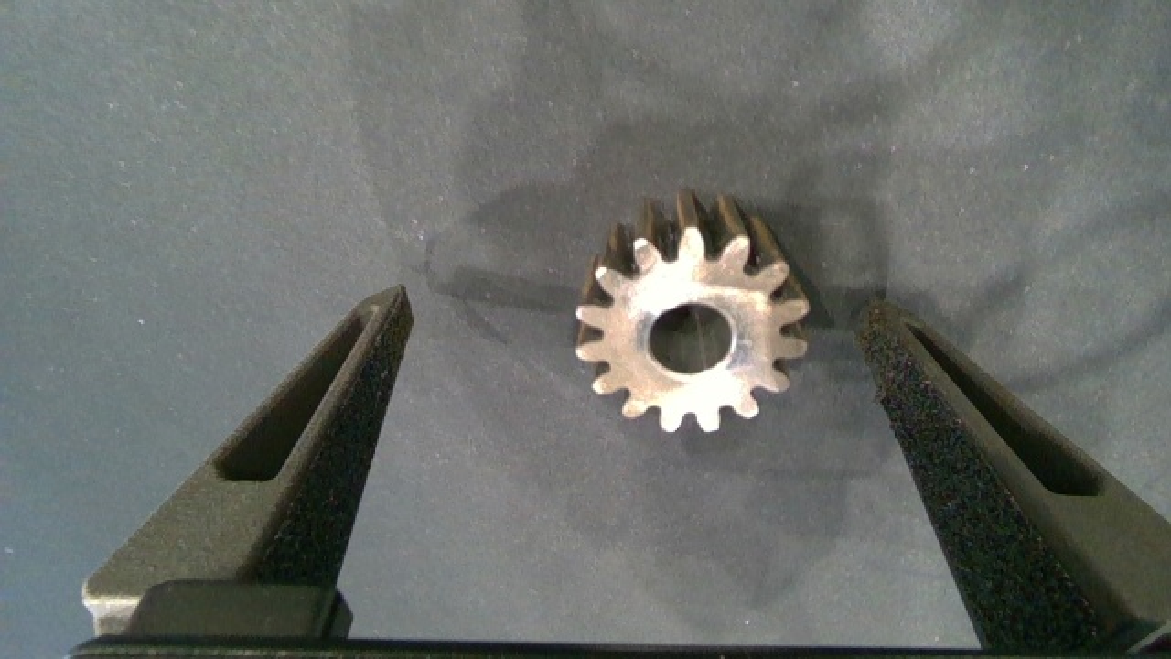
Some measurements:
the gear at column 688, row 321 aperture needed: 39 millimetres.
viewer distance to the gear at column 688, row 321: 120 millimetres.
